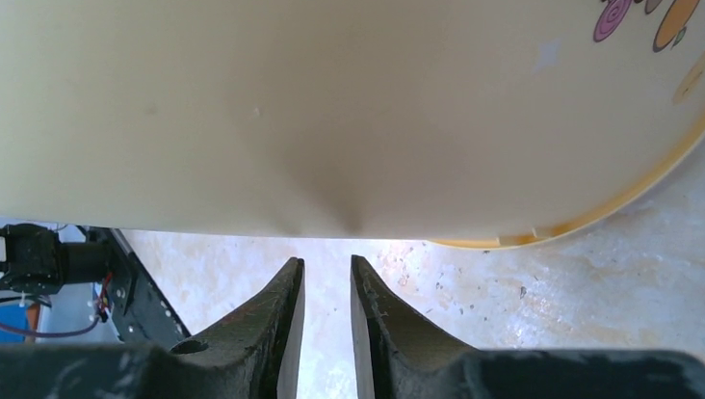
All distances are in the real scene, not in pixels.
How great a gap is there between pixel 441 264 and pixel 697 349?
0.125 m

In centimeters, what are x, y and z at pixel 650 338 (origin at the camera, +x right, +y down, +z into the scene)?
(13.5, 6.3, 19.0)

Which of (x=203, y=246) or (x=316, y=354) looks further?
(x=203, y=246)

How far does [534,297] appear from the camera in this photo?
0.224 meters

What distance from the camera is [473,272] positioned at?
9.73 inches

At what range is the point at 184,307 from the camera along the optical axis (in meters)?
0.475

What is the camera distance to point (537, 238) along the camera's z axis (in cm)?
21.6

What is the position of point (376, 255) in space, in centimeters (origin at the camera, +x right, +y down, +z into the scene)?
(1.6, 4.0, 29.5)

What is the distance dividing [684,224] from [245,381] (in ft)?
0.670

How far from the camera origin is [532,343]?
223 millimetres

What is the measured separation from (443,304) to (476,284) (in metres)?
0.025

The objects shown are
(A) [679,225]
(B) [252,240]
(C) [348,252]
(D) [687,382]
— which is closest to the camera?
(D) [687,382]

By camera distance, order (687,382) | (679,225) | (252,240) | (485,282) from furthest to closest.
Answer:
(252,240) > (485,282) > (679,225) > (687,382)

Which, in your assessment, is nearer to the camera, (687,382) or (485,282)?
(687,382)

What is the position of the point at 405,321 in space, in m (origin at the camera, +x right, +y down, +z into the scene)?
(0.011, 0.026, 0.088)

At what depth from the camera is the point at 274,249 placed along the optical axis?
368 millimetres

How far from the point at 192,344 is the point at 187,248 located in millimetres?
435

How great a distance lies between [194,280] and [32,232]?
0.262 meters

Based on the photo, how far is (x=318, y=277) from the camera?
0.332 m

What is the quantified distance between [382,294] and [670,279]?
158 mm

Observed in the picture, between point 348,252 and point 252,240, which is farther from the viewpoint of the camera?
point 252,240

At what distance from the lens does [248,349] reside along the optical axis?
0.070 meters

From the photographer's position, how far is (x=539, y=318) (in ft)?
0.726
